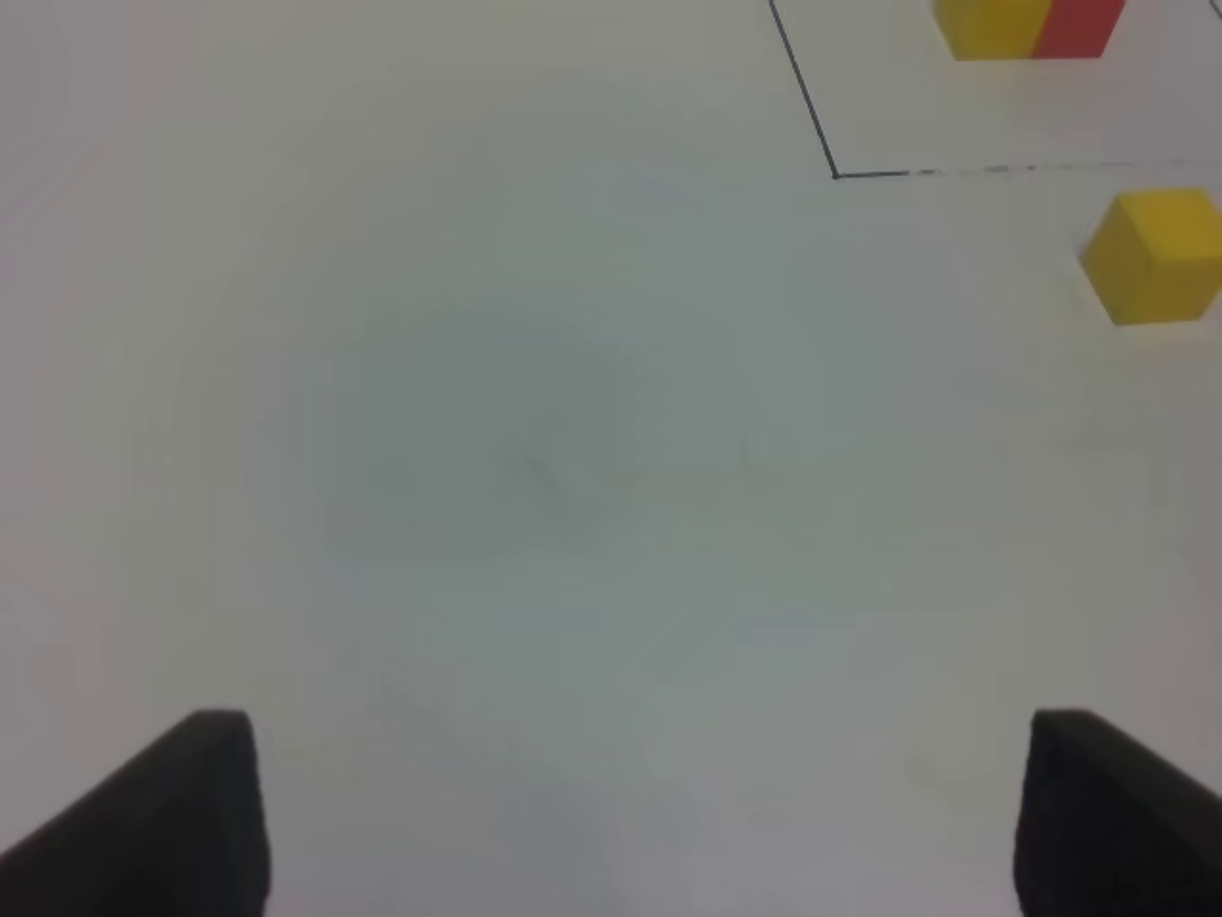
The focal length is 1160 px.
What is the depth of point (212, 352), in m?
0.467
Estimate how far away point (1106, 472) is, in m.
0.445
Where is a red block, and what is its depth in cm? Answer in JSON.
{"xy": [1079, 33], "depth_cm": 57.5}
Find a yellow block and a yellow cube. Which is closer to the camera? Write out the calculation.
Yellow block: at (978, 33), depth ~ 57.4 cm
Yellow cube: at (1152, 262), depth ~ 46.4 cm
Comparison: 46.4 < 57.4
Closer: yellow cube
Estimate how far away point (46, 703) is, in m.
0.381
